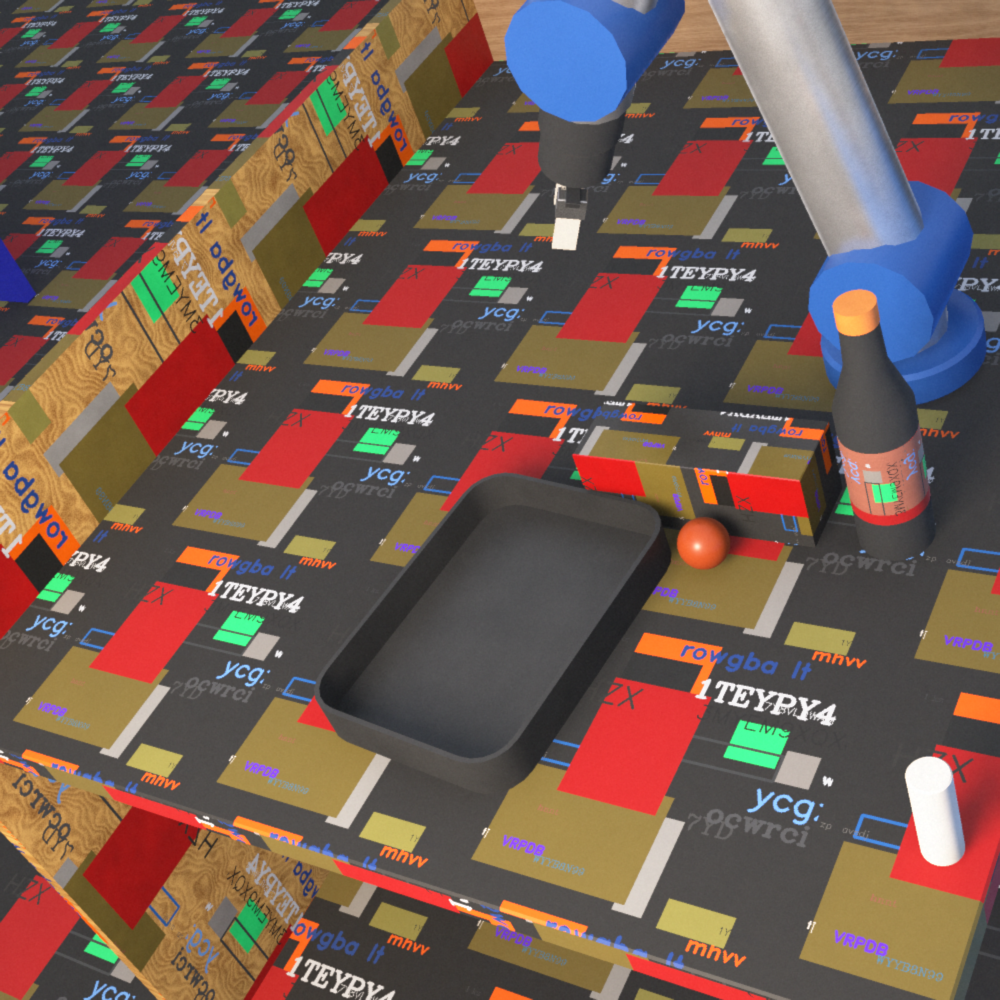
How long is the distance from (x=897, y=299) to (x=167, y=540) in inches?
28.88

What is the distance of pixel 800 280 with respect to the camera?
4.698ft

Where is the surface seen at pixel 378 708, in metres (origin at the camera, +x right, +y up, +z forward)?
(-0.099, -0.170, 1.188)

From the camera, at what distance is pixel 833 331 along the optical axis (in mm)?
1241

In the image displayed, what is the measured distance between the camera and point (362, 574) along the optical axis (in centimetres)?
131.8

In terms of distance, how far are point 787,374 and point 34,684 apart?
75.3cm

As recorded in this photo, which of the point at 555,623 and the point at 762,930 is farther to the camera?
the point at 555,623

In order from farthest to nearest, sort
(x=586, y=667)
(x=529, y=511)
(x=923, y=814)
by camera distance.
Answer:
(x=529, y=511) → (x=586, y=667) → (x=923, y=814)

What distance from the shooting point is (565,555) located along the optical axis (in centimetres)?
125.0

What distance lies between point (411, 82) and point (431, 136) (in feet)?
0.251

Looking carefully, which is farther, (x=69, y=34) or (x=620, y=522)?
(x=69, y=34)

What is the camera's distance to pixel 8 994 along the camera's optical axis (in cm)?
192.7

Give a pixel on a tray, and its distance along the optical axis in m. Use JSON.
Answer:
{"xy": [495, 630], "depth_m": 1.211}

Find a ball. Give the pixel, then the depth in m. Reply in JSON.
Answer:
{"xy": [703, 543], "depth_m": 1.162}

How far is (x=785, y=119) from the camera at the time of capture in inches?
44.57

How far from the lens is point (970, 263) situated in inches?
53.93

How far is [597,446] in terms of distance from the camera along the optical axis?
1226mm

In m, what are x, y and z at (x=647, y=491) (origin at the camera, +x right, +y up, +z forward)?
(0.124, 0.007, 1.217)

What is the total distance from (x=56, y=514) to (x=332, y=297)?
421 millimetres
